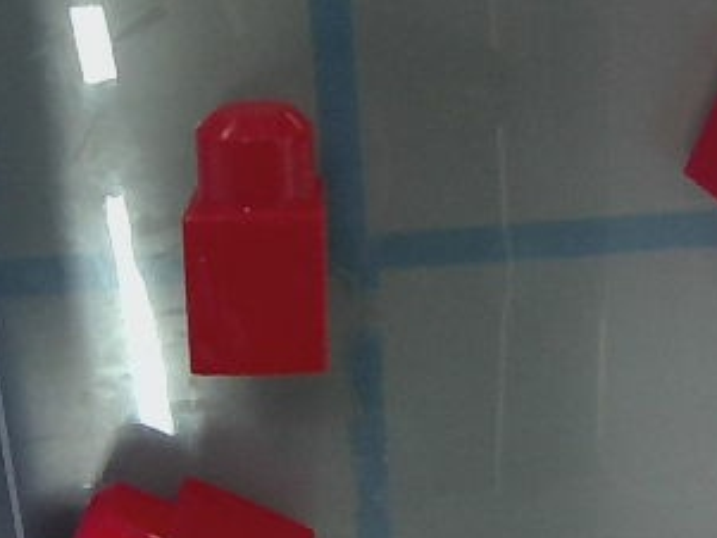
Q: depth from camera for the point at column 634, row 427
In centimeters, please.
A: 30.1 cm
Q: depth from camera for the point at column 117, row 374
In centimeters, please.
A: 28.9 cm
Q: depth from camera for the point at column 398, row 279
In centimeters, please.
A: 28.3 cm
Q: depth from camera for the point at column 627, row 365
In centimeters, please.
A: 29.4 cm
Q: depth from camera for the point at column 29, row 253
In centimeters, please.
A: 27.6 cm
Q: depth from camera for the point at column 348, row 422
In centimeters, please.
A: 29.6 cm
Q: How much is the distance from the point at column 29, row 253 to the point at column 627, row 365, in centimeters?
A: 15.7 cm
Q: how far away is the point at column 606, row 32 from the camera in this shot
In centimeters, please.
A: 26.3 cm
